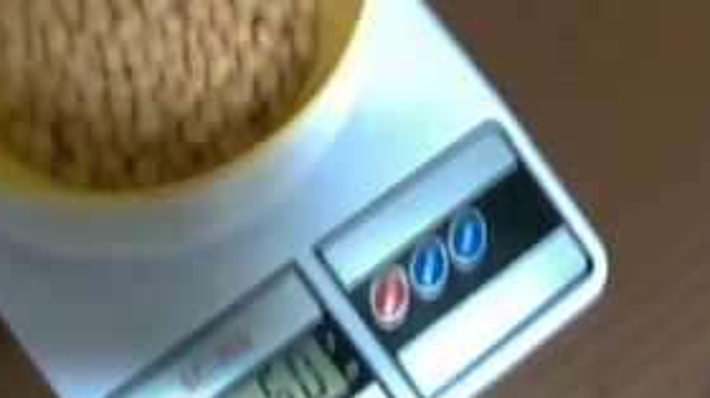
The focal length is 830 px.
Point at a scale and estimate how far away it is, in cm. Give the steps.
Location: (31, 315)
Endpoints: (40, 366), (470, 62)
Apparent size = sqrt((470 - 40)^2 + (366 - 62)^2) = 527 px
True size ≈ 15.1 cm
Distance = focal length * true size / apparent size = 830 * 15.1 / 527 = 23.8 cm
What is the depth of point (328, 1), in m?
0.210
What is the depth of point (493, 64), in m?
0.271
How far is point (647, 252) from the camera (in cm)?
26.6
